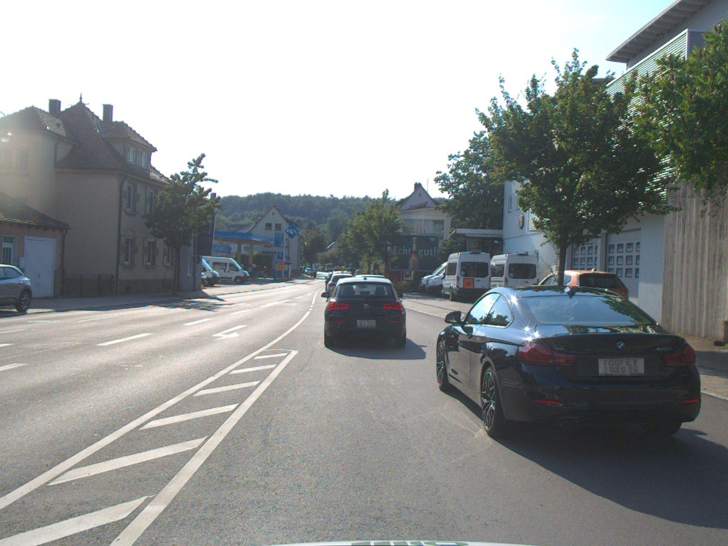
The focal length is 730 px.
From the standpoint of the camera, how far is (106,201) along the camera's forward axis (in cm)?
4019

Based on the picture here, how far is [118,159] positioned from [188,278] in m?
11.7

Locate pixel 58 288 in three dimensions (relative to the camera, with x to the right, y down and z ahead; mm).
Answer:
(-14124, 666, 34144)

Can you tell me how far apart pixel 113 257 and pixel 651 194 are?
30.6 m

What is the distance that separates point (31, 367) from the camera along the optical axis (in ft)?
37.8

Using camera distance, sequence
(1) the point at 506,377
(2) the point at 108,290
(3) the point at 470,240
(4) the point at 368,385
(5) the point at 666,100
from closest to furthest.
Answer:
(1) the point at 506,377
(4) the point at 368,385
(5) the point at 666,100
(2) the point at 108,290
(3) the point at 470,240

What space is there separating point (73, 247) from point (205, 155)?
873 centimetres

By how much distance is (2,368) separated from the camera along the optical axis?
11317 mm

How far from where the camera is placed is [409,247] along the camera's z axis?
187 feet

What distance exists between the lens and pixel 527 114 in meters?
18.2

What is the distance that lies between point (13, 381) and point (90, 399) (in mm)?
2018

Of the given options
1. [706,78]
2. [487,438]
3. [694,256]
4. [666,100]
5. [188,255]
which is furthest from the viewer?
[188,255]

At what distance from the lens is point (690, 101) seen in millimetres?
10871

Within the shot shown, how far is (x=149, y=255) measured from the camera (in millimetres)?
45275

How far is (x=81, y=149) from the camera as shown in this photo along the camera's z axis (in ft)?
138

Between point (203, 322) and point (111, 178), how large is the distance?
20.6 m

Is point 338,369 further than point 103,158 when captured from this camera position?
No

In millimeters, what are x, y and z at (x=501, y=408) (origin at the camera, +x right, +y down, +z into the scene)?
(1301, 1223, 6956)

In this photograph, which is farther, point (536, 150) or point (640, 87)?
point (536, 150)

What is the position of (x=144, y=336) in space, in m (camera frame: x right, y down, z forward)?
(-5.16, 1.43, 17.28)

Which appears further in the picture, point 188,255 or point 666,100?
point 188,255

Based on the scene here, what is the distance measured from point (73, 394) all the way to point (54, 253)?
26884 mm

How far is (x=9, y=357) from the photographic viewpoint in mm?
12933
